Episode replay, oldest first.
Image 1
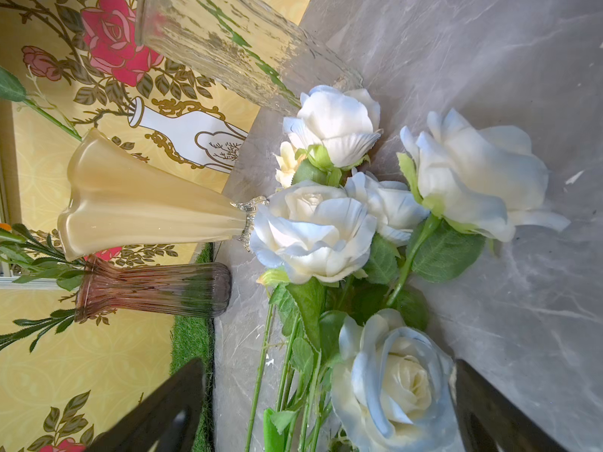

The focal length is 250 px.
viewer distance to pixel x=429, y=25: 8.7 inches
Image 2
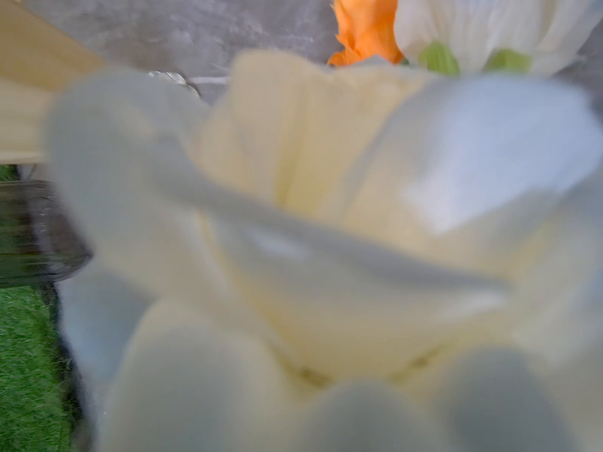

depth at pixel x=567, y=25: 4.8 inches
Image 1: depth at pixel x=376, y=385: 5.0 inches
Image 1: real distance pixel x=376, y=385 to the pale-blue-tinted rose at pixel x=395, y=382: 0.6 inches
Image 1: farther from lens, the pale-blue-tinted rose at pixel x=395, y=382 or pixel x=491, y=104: pixel x=491, y=104
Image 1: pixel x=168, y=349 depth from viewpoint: 32.2 inches
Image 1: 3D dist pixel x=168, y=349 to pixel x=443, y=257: 35.2 inches
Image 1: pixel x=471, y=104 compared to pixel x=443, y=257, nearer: pixel x=443, y=257
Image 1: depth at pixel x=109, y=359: 29.0 inches
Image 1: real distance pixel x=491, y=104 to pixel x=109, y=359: 37.8 inches
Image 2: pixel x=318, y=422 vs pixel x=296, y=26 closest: pixel x=318, y=422
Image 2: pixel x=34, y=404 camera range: 13.9 inches
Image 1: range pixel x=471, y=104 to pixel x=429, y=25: 3.8 inches
